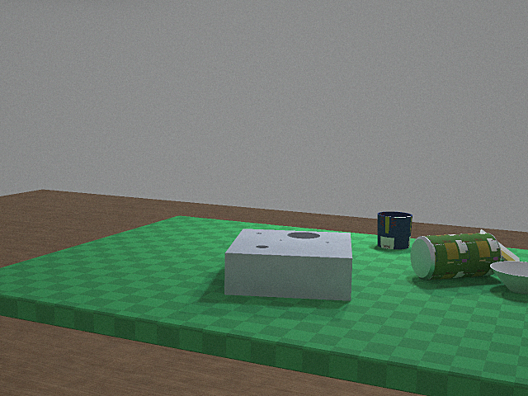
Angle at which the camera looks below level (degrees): 8
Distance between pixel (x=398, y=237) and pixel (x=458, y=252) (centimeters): 22.5
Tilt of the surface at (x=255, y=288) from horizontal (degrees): 90
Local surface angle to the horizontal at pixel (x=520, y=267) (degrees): 50
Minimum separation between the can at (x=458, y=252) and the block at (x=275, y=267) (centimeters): 9.2
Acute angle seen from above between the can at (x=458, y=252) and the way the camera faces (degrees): 72
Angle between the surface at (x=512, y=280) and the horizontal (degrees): 49
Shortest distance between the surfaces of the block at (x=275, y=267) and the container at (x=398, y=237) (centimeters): 17.3
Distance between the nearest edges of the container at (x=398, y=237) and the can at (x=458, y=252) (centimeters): 15.7
